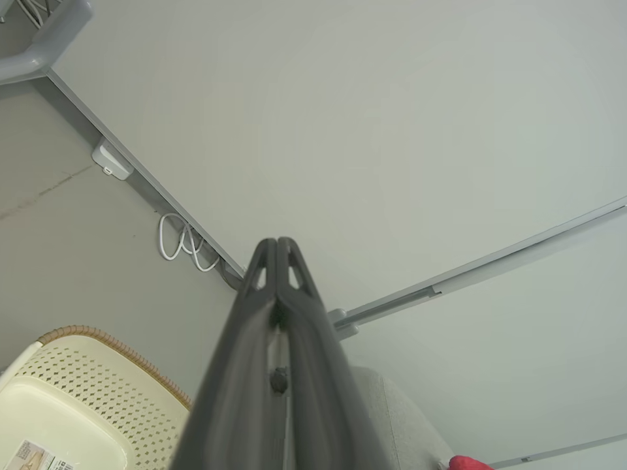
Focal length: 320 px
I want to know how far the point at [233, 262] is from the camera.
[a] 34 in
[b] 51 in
a
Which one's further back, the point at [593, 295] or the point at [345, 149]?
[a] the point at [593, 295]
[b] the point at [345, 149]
a
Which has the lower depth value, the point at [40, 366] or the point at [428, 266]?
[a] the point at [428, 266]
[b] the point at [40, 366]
b
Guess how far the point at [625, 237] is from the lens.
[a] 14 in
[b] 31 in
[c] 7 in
b
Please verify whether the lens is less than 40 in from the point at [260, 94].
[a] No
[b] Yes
b
